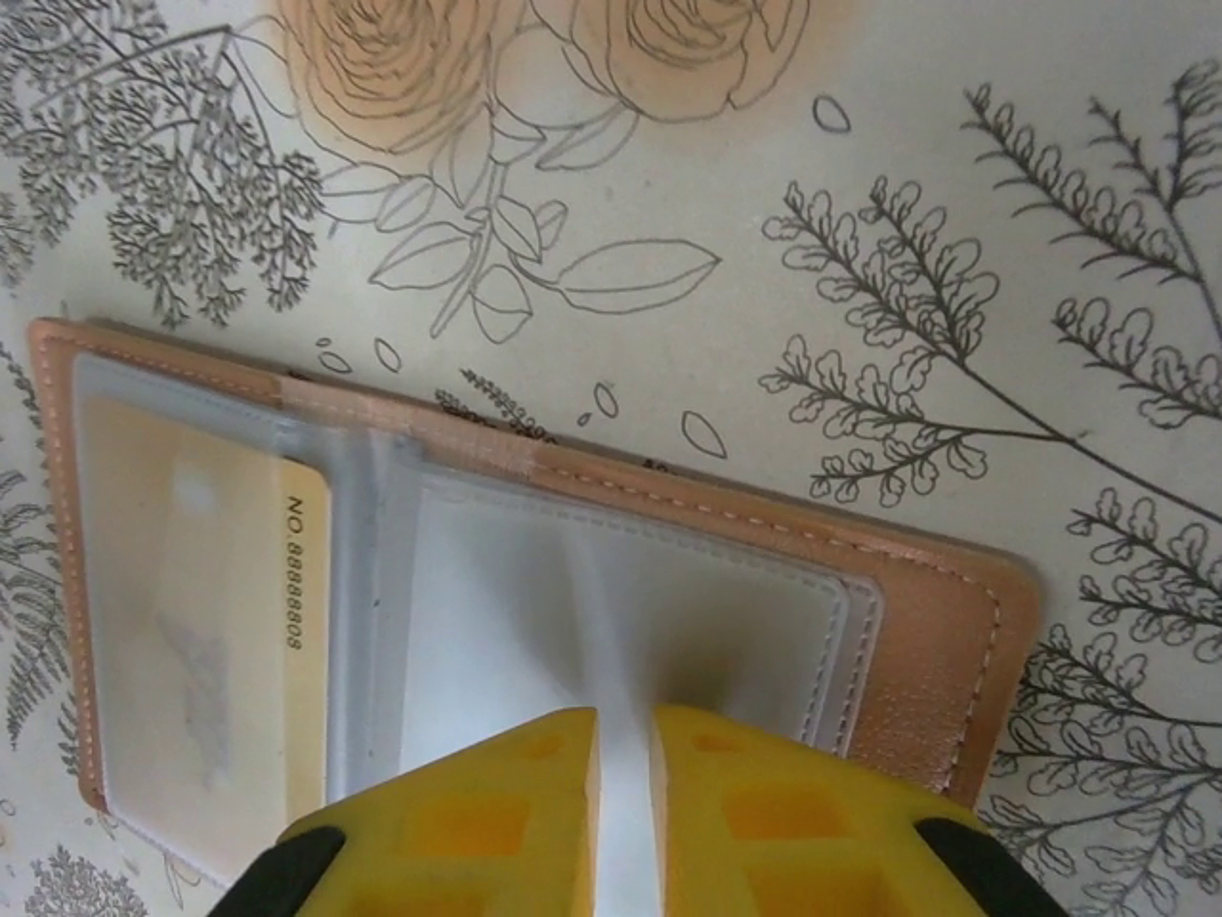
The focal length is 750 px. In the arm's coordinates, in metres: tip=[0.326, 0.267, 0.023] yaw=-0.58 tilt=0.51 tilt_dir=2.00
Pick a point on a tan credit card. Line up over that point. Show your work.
Tan credit card: at (205, 526)
Spot straight below the gripper: (637, 728)
Error right in the image ≈ -0.071 m
Error up in the image ≈ 0.021 m
Image right, in the arm's axes = (cos(yaw), sin(yaw)) = (cos(-0.58), sin(-0.58)) = (0.836, -0.548)
Image up, in the arm's axes = (-sin(yaw), cos(yaw)) = (0.548, 0.836)
Move = error right · image right + error up · image up = -0.071 · (0.836, -0.548) + 0.021 · (0.548, 0.836) = (-0.048, 0.056) m
New position = tip + move = (0.326, 0.267) + (-0.048, 0.056) = (0.278, 0.323) m
Distance to move = √((-0.048)² + 0.056²) = 0.074 m
Lined up already (within 0.02 m)? 0.074 ≥ 0.02, so no
